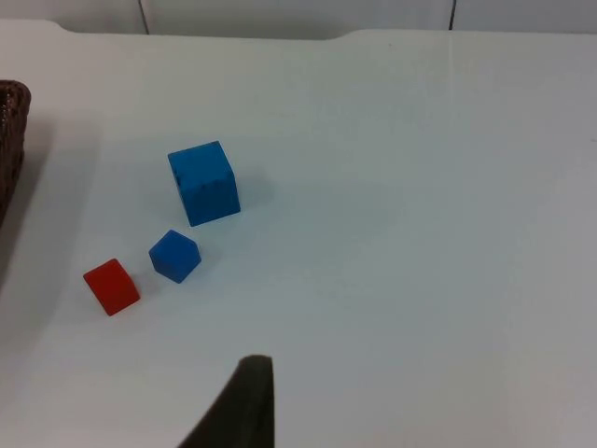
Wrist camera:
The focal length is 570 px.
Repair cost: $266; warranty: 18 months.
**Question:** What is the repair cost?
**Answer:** $266

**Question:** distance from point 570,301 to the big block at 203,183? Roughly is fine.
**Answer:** approx. 12 in

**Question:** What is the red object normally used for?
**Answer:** It looks like a toy block, normally used for stacking and building.

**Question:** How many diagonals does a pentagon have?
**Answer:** A pentagon has five diagonals.

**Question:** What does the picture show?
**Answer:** Two blue cubes and a smaller red one sit on a white surface, with part of a brown object at the left edge and a black gripper part at the bottom.

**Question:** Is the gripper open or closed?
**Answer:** Can't tell from this view

